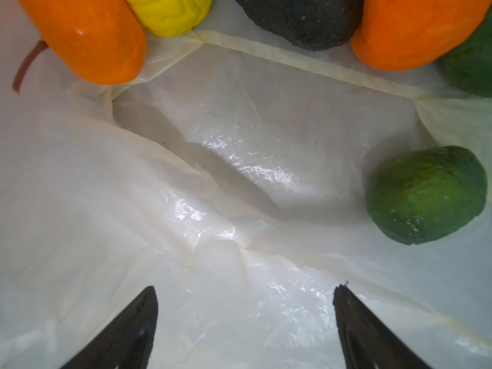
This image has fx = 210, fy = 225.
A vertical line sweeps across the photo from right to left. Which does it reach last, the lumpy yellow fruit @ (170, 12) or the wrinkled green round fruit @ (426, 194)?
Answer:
the lumpy yellow fruit
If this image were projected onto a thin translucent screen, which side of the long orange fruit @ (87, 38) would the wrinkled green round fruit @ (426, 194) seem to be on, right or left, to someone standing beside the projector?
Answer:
right
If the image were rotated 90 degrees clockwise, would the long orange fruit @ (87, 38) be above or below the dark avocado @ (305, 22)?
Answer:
above
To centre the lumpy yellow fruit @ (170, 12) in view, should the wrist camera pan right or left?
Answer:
left
